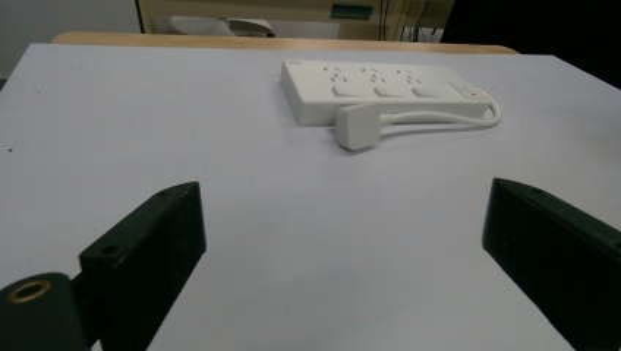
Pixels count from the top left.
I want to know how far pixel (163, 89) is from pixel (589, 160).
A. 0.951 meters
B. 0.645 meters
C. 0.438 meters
C
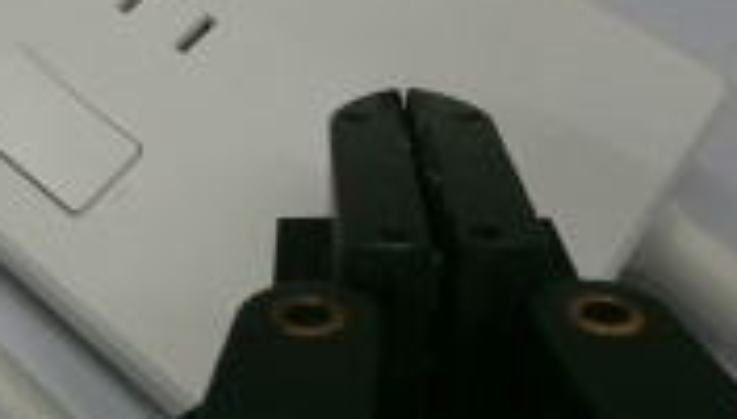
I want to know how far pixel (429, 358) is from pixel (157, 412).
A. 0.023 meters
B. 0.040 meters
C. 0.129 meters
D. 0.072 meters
D
